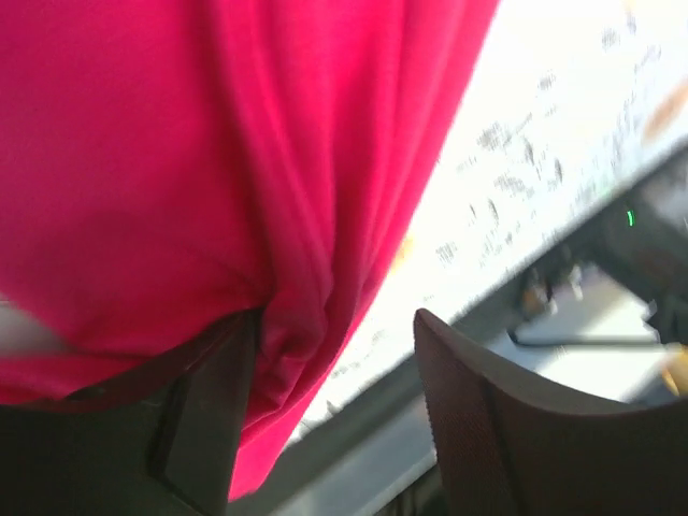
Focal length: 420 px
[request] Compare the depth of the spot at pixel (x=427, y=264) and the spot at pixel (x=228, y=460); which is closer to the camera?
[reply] the spot at pixel (x=228, y=460)
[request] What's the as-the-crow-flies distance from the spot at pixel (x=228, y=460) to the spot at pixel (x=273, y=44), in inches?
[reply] approx. 4.0 inches
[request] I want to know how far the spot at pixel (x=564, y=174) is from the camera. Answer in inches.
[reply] approx. 9.3 inches
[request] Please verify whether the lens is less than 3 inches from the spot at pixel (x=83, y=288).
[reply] no
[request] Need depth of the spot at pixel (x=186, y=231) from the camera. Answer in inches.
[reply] approx. 4.4 inches
